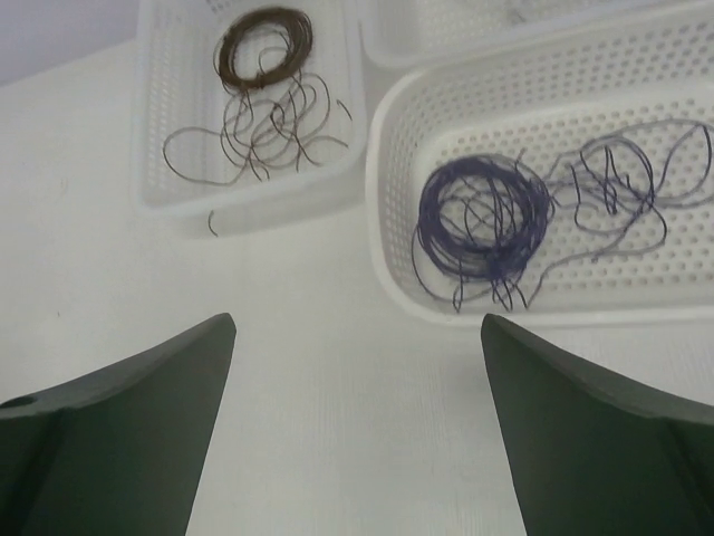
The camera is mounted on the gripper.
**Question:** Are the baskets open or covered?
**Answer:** The baskets are open at the top.

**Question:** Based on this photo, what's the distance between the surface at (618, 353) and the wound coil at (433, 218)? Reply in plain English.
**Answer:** The estimated distance from the wound coil at (433, 218) to the surface at (618, 353) is 203 millimetres.

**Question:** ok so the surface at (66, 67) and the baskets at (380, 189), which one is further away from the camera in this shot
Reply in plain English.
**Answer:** Between the surface at (66, 67) and the baskets at (380, 189), the one lying at greater depth is the surface at (66, 67).

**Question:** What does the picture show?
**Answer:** Two dark gripper fingers point over a white surface with white plastic baskets, two of which hold coiled and loose cords, one brown and one dark blue.

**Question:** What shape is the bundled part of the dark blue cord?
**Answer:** A round ring

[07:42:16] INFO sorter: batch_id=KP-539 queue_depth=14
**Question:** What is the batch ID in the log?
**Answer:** The batch ID is KP-539.

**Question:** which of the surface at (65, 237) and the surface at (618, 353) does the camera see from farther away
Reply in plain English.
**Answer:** Comparing the surface at (618, 353) and the surface at (65, 237), the more distant object is the surface at (65, 237).

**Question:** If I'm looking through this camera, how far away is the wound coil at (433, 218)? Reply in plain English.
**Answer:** The estimated depth of the wound coil at (433, 218) from the camera is 436 millimetres.

